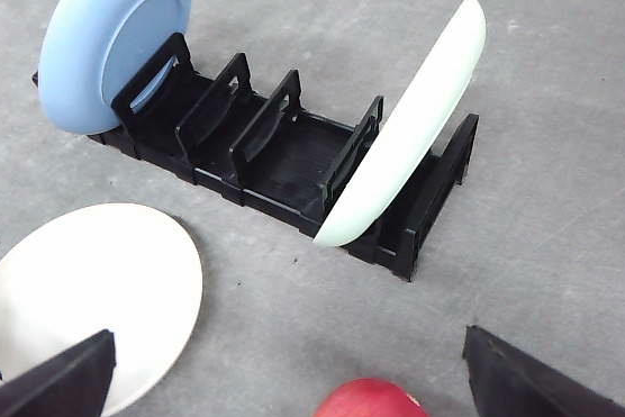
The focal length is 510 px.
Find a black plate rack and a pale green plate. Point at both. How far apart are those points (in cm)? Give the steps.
Black plate rack: pixel (281, 159), depth ≈ 49.6 cm
Pale green plate: pixel (406, 125), depth ≈ 28.8 cm
Difference across the image ≈ 7.5 cm
Depth difference = 49.6 - 28.8 = 20.8 cm
Distance = √(difference across the image² + depth difference²) = √(7.5² + 20.8²) = 22.1 cm
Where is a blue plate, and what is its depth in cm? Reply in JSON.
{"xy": [112, 41], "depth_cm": 41.1}
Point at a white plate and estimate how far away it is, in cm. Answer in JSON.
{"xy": [90, 281], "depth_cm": 46.5}
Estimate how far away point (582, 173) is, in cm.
44.1
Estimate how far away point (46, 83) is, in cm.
40.5
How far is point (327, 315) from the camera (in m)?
0.413
